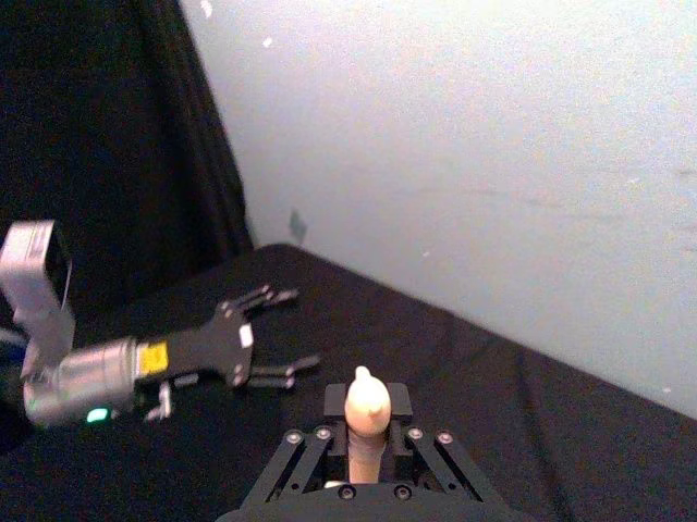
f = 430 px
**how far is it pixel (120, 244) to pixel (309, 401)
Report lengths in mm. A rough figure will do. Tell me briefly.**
Roughly 618 mm.

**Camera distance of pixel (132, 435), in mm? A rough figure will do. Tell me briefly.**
Somewhere near 467 mm.

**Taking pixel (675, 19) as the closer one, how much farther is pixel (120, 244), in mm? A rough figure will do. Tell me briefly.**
About 595 mm.

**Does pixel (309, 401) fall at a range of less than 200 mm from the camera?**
No

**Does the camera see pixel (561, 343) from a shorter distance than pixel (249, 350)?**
No

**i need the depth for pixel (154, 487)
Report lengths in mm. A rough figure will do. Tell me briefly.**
Roughly 402 mm.

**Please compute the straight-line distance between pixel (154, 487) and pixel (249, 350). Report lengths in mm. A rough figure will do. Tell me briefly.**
I'd say 177 mm.

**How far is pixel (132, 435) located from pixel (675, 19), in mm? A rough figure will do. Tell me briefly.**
They're about 604 mm apart.

